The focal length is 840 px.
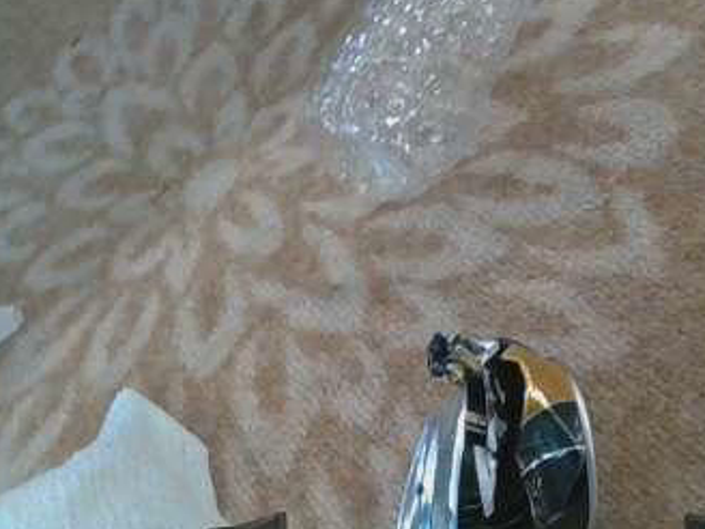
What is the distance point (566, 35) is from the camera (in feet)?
1.20

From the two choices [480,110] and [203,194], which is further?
[203,194]

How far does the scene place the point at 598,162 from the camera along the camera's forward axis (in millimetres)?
319

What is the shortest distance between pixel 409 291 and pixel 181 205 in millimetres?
151

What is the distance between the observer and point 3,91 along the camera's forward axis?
1.945 feet

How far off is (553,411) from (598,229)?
0.367 feet

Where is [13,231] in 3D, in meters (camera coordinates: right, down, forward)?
(-0.185, -0.017, 0.488)

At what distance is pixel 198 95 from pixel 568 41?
20.9cm

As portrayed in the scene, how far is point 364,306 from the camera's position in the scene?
334mm

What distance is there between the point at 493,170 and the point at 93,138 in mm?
260

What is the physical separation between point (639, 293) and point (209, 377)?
17.6cm

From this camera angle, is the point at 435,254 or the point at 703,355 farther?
the point at 435,254

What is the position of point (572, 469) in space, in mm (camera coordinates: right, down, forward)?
(55, 51, 204)

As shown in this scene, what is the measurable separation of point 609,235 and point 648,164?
34mm

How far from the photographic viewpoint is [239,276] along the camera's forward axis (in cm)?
37.9

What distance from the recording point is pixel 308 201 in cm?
38.6

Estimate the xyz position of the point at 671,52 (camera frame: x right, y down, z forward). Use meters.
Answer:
(0.127, -0.085, 0.332)

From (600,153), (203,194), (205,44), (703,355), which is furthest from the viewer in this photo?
(205,44)

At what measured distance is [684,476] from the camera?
0.775 feet

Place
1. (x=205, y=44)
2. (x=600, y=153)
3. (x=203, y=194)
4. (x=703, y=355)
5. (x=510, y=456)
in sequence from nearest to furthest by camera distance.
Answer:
(x=510, y=456)
(x=703, y=355)
(x=600, y=153)
(x=203, y=194)
(x=205, y=44)

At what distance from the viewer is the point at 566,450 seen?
20.5cm

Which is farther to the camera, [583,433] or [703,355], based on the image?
[703,355]

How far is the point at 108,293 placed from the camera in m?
0.42
